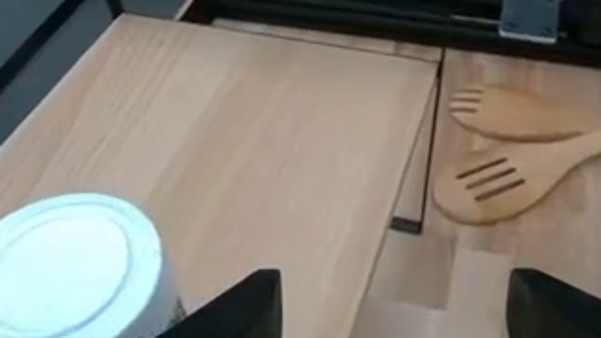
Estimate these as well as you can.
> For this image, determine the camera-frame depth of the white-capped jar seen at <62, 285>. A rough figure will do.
13 cm.
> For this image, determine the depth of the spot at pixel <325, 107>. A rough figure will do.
31 cm.
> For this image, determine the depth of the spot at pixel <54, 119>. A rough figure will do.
32 cm.
